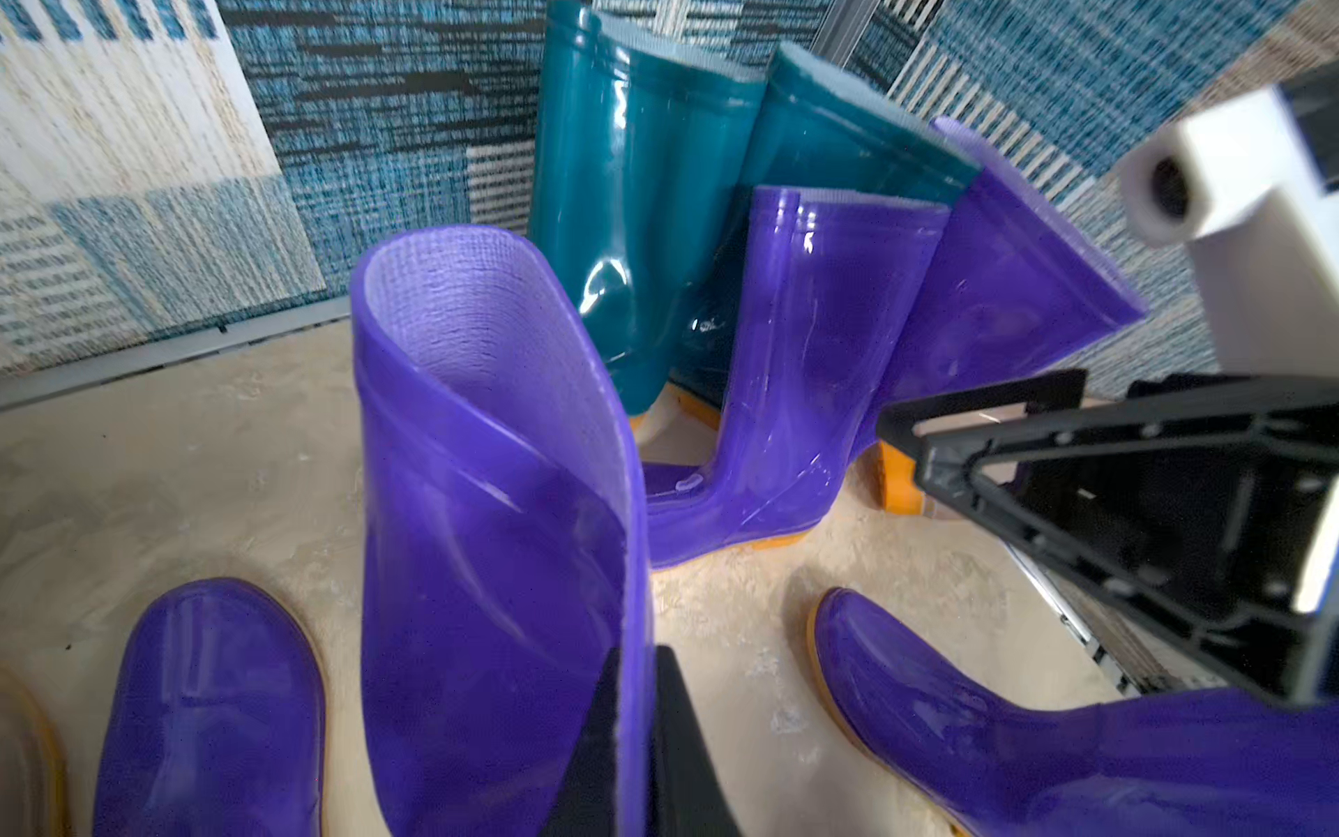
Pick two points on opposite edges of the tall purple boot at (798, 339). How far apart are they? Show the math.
True size ≈ 25.0 cm
Opposite edges: (717, 549), (855, 192)
Size in the image = √((855 - 717)² + (549 - 192)²) = 383 px
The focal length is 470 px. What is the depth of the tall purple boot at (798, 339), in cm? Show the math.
Depth = focal length · true size / size in the image = 470 · 25.0 / 383 = 30.7 cm
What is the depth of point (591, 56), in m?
0.27
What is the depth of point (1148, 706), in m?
0.24
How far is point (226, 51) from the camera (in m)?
0.28
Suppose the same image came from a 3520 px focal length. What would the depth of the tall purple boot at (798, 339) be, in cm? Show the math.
Depth = focal length · true size / size in the image = 3520 · 25.0 / 383 = 229.8 cm
